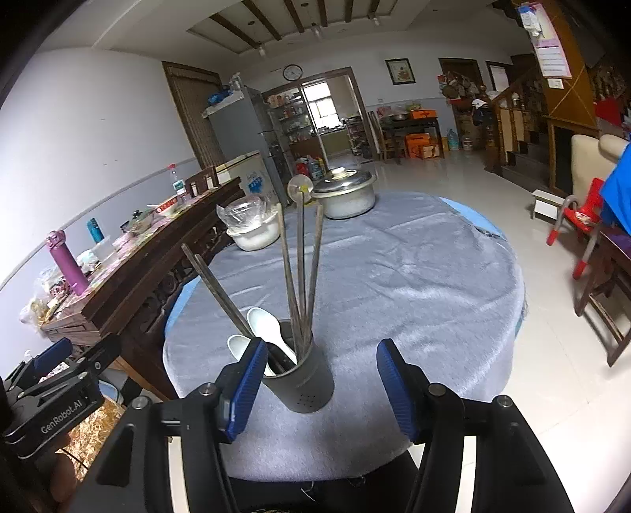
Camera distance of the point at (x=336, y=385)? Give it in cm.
29.8 centimetres.
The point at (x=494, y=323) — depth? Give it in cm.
28.2 centimetres.
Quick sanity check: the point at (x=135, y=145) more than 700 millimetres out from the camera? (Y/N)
Y.
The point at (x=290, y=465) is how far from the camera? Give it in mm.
221 millimetres.
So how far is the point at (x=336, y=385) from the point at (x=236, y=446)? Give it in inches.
6.5 inches.
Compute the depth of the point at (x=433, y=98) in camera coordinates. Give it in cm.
337.8 centimetres.
